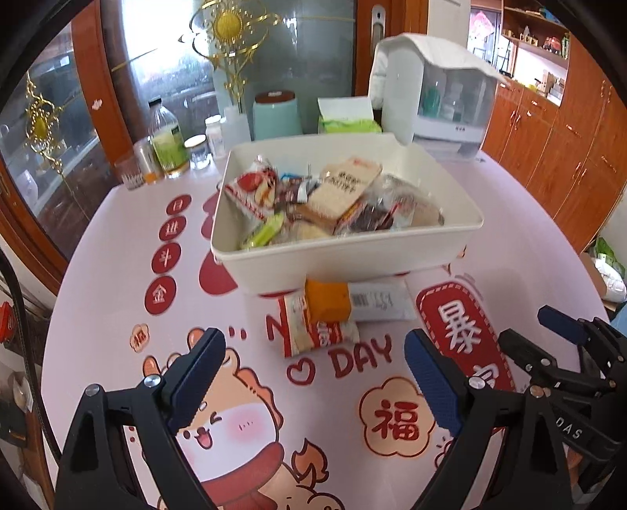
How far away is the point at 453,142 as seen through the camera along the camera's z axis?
1.442 feet

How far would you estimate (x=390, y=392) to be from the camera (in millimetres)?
211

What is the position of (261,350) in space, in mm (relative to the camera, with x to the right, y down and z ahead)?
(-53, 90, 242)

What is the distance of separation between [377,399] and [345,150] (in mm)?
379

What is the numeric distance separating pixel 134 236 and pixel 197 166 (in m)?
0.222

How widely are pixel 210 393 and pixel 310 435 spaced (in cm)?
11.1

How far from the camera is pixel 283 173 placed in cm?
40.3

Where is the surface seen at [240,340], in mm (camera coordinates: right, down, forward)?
(-78, 82, 249)

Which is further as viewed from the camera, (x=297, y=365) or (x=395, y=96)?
(x=395, y=96)

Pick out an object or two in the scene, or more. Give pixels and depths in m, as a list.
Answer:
- white cabinet-like appliance [435, 101]: 0.368 m
- white bin [353, 255]: 0.240 m
- mint canister [274, 115]: 0.416 m
- green-label bottle [166, 141]: 0.397 m
- tissue box [347, 118]: 0.461 m

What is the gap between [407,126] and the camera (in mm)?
416

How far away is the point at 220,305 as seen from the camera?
0.901ft

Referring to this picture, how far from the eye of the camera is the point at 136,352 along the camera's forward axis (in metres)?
0.232

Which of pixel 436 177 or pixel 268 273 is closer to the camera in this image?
pixel 268 273

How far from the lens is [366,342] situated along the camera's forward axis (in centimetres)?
24.5

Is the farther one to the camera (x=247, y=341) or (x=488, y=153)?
(x=488, y=153)

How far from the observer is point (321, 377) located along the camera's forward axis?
0.224 meters

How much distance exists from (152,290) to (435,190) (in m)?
0.446
